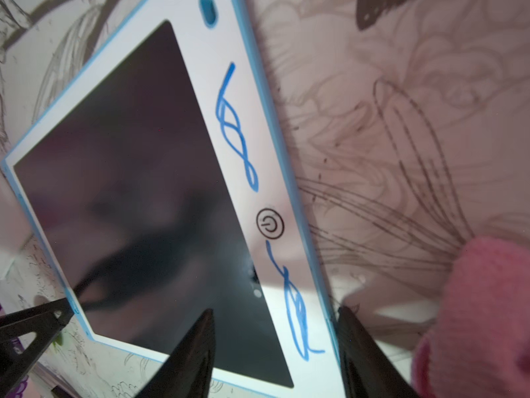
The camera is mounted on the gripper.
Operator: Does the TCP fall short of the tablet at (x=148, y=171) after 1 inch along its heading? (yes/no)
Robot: Yes
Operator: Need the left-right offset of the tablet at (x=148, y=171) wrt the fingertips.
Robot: 0.068 metres left
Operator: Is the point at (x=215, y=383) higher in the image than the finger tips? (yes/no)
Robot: No
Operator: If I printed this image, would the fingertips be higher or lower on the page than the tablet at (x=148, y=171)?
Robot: Lower
